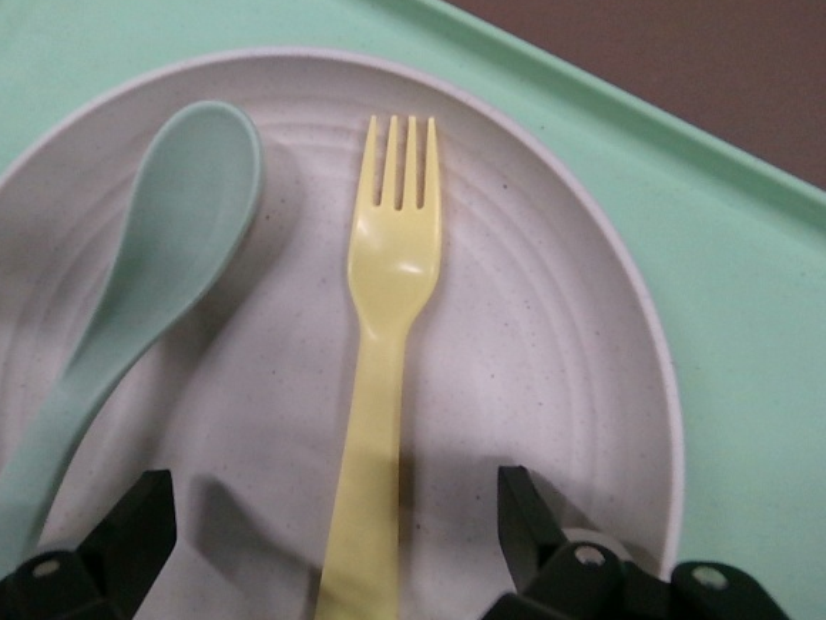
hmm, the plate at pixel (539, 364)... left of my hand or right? Right.
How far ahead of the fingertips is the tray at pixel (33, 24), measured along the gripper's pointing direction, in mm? 42 mm.
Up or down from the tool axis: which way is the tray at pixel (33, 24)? Up.
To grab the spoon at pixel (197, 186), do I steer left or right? Left.
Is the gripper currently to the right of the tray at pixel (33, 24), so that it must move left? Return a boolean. True
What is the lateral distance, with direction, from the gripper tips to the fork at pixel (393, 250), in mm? 16 mm to the right.
